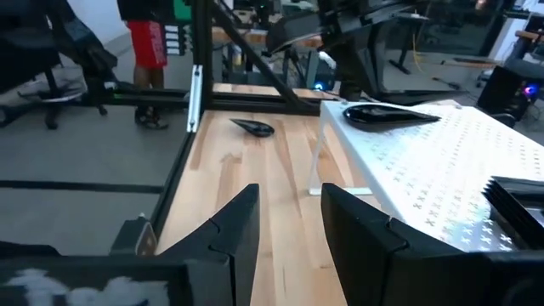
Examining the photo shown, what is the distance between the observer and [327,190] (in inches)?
4.23

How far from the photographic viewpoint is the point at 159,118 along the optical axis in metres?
2.248

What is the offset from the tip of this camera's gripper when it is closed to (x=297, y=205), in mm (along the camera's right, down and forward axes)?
(29, 61, 303)

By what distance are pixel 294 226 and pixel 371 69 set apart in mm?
220

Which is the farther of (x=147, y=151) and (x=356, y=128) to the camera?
(x=147, y=151)

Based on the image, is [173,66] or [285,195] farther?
[173,66]

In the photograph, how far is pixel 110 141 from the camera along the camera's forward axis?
1.931m

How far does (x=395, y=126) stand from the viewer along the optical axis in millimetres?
316

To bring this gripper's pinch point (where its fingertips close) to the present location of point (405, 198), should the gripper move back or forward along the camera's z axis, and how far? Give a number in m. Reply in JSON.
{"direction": "forward", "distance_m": 0.102}

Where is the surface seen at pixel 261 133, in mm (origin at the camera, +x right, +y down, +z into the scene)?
(-20, -36, 570)

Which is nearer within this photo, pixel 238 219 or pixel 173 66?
pixel 238 219

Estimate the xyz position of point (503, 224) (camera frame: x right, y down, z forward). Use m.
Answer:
(0.157, 0.050, 0.186)

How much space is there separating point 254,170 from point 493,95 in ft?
11.625

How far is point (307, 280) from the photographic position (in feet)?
1.017

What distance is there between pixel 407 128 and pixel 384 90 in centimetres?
5.5

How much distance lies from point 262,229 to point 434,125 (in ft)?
0.817

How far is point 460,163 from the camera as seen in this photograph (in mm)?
259

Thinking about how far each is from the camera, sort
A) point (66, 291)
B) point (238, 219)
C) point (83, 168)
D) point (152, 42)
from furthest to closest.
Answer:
1. point (83, 168)
2. point (152, 42)
3. point (238, 219)
4. point (66, 291)

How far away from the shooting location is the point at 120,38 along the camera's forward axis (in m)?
3.738

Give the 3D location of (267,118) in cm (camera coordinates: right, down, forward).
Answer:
(-0.9, -7.6, 64.7)

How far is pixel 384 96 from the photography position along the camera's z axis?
295 mm

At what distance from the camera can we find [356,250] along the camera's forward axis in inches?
3.21

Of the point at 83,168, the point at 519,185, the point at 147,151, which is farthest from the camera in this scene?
the point at 147,151

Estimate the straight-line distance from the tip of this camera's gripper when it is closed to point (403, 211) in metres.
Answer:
0.126

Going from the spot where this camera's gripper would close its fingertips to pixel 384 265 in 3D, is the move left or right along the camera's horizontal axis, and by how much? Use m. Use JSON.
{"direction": "right", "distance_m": 0.017}

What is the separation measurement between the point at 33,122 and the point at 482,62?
553.0 centimetres

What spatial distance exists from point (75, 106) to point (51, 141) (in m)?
0.565
